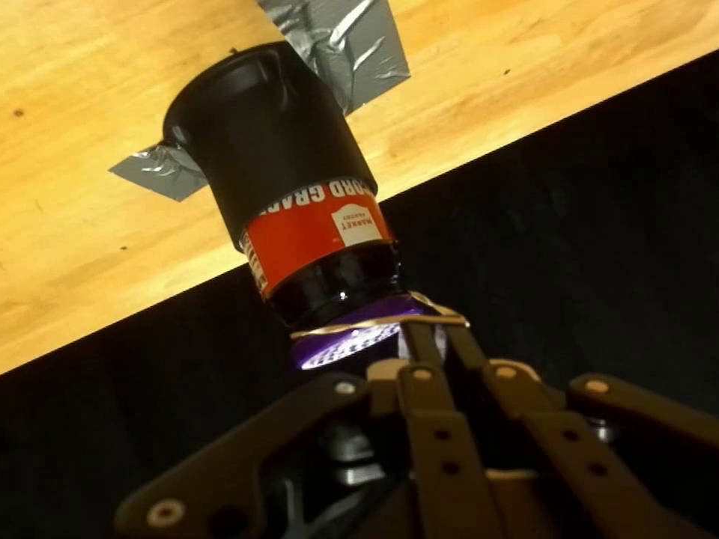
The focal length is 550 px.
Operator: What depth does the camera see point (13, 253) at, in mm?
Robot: 332 mm
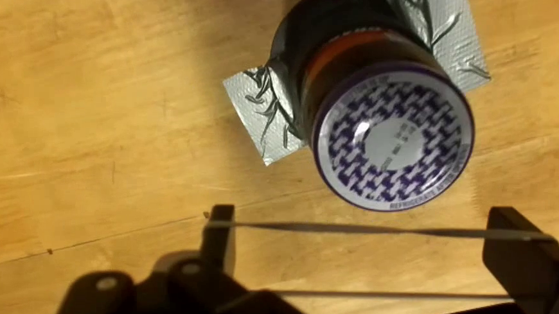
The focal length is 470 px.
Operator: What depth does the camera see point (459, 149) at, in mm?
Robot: 195 mm
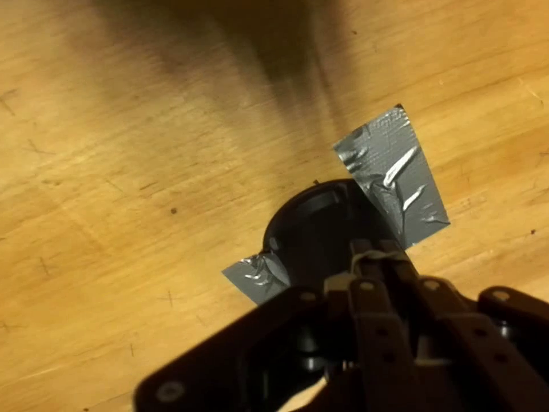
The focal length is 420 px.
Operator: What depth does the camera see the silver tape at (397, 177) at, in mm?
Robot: 283 mm
